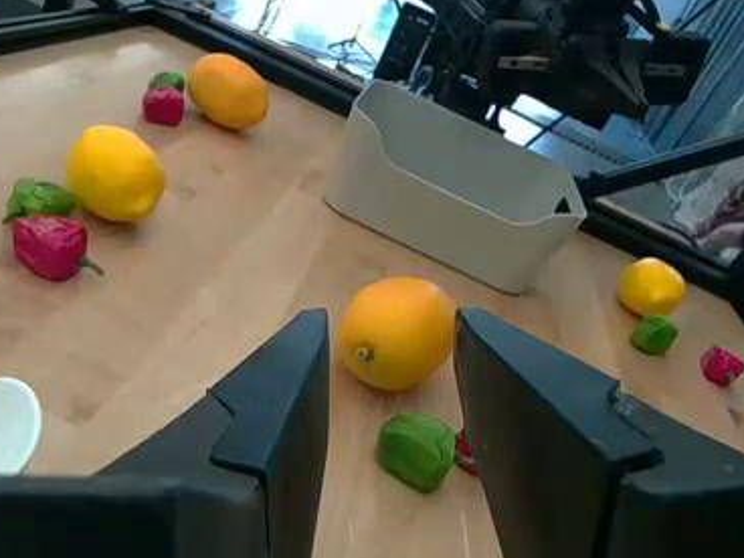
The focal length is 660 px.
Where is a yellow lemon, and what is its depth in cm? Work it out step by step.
Pixel: (116, 174)
Edges: (69, 158), (163, 189)
Size in the image = √((163 - 69)² + (189 - 158)²) = 99 px
True size ≈ 5.3 cm
Distance from the camera = focal length · true size / size in the image = 660 · 5.3 / 99 = 35.3 cm
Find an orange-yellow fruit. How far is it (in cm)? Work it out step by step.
Pixel: (225, 85)
Edges: (199, 61), (260, 123)
Size in the image = √((260 - 199)² + (123 - 61)²) = 87 px
True size ≈ 7.1 cm
Distance from the camera = focal length · true size / size in the image = 660 · 7.1 / 87 = 53.9 cm
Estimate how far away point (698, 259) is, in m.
0.735
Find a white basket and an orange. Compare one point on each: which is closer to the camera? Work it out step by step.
White basket: pixel (498, 187), depth ≈ 60.1 cm
Orange: pixel (399, 318), depth ≈ 32.5 cm
Comparison: 32.5 < 60.1
Closer: orange
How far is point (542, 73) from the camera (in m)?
0.531
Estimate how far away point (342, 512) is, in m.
0.270
